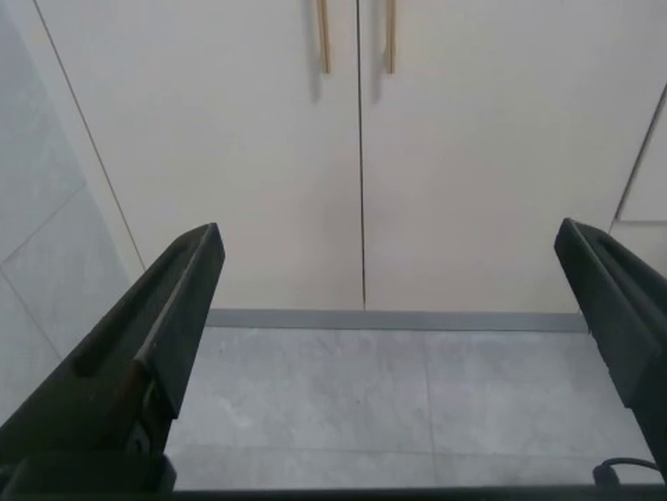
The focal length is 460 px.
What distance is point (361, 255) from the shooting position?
78.6 cm

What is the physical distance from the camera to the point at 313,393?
2.777 ft

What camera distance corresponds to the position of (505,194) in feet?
2.271

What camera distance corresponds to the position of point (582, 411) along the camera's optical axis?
2.609 feet

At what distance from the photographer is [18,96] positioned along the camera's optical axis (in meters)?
0.569

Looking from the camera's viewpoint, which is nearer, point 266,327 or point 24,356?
point 24,356

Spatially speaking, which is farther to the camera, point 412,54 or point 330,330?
point 330,330

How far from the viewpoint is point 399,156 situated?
26.10 inches

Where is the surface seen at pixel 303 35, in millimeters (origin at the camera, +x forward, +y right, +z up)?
(565, -37, 266)

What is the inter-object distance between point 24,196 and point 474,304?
0.727 m

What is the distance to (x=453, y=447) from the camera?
29.71 inches

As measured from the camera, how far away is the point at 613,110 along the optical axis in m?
0.600

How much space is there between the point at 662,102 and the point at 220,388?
85.0 centimetres

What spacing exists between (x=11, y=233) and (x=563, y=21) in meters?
0.710

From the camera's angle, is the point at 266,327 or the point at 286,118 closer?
the point at 286,118

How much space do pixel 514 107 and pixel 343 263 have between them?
37.1 centimetres

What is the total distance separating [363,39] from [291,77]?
4.14 inches

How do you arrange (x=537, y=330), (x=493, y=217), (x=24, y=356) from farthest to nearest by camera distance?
(x=537, y=330)
(x=493, y=217)
(x=24, y=356)

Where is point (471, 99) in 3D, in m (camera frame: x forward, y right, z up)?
(0.602, 0.186, 0.203)

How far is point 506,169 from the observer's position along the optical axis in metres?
0.664

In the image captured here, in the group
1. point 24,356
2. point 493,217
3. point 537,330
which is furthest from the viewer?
point 537,330

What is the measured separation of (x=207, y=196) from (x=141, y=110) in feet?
0.502

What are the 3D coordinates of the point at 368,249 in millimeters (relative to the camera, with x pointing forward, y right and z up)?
(777, 60, 0)
